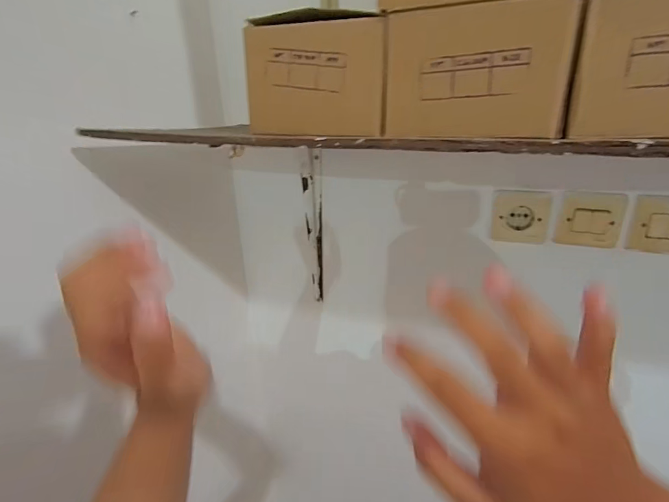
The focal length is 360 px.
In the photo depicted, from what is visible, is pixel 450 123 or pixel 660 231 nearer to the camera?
pixel 450 123

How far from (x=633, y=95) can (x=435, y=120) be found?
13.5cm

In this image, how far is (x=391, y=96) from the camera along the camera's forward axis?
31.5 centimetres

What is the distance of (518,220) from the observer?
0.56m

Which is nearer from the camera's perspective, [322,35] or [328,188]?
[322,35]

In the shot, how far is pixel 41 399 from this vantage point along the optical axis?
442mm

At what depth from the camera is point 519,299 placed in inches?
6.65

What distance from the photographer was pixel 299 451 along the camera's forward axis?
140.0 cm

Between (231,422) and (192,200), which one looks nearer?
(192,200)

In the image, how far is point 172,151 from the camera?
0.62 m

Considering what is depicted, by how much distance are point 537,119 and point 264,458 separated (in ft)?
3.04

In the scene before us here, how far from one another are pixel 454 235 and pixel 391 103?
0.33 metres

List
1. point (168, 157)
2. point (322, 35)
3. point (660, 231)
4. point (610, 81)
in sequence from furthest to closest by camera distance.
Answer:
point (168, 157), point (660, 231), point (322, 35), point (610, 81)

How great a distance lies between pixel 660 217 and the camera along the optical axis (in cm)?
48.6

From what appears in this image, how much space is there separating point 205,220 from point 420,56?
53.7 cm

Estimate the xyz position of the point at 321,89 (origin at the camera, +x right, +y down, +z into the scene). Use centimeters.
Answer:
(-1.2, -14.8, 33.4)

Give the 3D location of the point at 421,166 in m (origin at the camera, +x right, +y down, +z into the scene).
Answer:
(0.139, -0.136, 0.586)

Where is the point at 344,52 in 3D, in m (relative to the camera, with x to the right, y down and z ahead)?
(0.009, -0.174, 0.319)

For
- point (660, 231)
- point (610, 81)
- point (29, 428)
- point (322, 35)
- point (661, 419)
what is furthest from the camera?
point (661, 419)

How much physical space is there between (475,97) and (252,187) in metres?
0.54

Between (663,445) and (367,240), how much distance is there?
0.77 meters

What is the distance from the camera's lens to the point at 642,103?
0.25 meters

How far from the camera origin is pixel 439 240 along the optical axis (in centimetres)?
60.8
